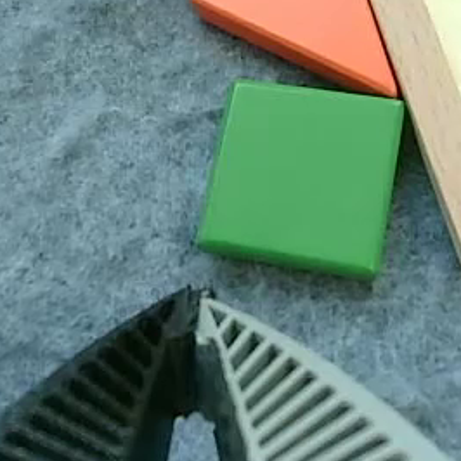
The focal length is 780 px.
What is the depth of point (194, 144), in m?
0.166
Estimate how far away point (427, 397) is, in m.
0.144
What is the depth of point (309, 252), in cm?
14.6
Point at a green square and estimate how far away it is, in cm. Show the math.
Location: (304, 167)
Endpoints: (216, 163), (391, 190)
Size in the image = √((391 - 216)² + (190 - 163)²) = 177 px
True size ≈ 3.4 cm
Depth = focal length · true size / size in the image = 780 · 3.4 / 177 = 15.0 cm
